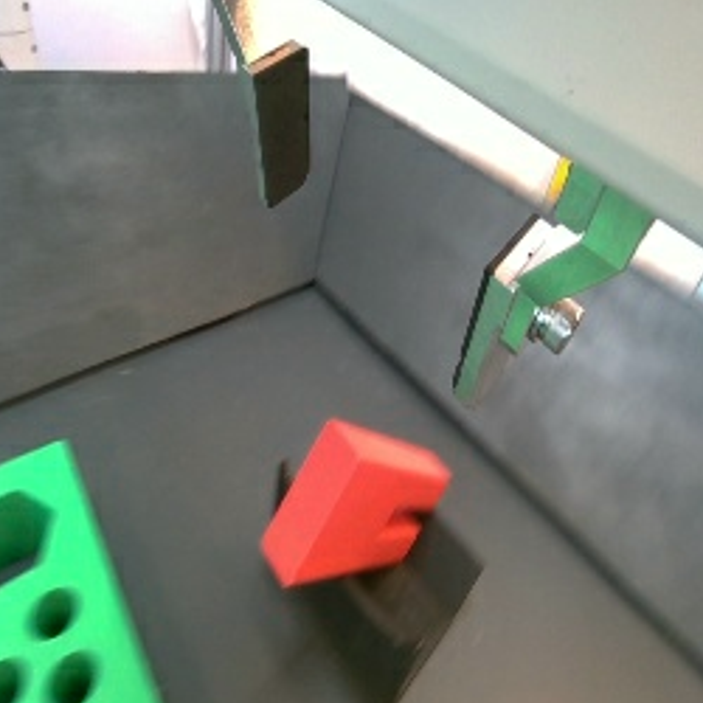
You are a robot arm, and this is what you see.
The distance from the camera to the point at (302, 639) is 11.7in.
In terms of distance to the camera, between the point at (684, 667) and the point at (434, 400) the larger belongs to the point at (434, 400).
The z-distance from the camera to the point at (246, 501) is 14.0in.
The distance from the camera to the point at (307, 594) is 12.0in.
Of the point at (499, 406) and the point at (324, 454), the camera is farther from the point at (499, 406).
